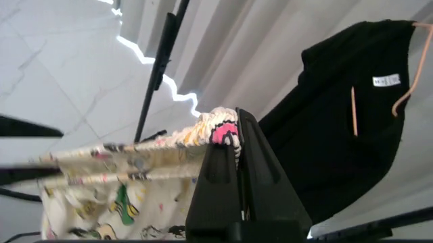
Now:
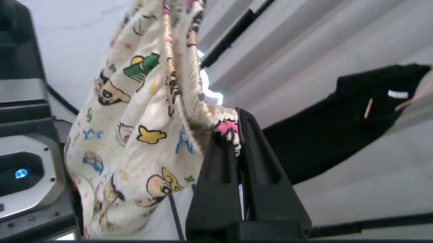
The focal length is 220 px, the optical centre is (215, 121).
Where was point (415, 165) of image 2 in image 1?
[413, 109]
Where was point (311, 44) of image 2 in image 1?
[258, 15]
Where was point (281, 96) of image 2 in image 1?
[248, 81]
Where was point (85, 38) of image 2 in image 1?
[12, 109]
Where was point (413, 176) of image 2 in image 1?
[415, 120]
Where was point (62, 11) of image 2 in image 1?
out of view
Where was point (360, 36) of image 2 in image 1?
out of view
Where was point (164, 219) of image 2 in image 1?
out of view
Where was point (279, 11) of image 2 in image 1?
out of view
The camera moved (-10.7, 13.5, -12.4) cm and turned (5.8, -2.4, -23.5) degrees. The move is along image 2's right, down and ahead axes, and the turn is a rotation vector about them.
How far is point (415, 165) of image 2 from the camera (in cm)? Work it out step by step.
In image 1: (413, 109)
Lens distortion: small
With the camera's turn undone = (413, 109) rotated by (-5.8, 2.4, 23.5) degrees = (417, 217)
Disparity in y = 217 - 165 = 52 px
Pixels from centre = 217 - 121 = 96 px
Depth = (focal length · move down - pixels from centre · move ahead) / disparity = (220 · 13.5 - 96 · (-12.4)) / 52 = (2970 - (-1190.4)) / 52 = 4160.4 / 52 = 80.0 cm
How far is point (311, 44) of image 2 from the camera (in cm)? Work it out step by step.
In image 1: (258, 15)
Lens distortion: small
With the camera's turn undone = (258, 15) rotated by (-5.8, 2.4, 23.5) degrees = (299, 66)
Disparity in y = 66 - 44 = 22 px
Pixels from centre = 66 - 121 = -55 px
Depth = (focal length · move down - pixels from centre · move ahead) / disparity = (220 · 13.5 - (-55) · (-12.4)) / 22 = (2970 - 682) / 22 = 2288 / 22 = 104.0 cm
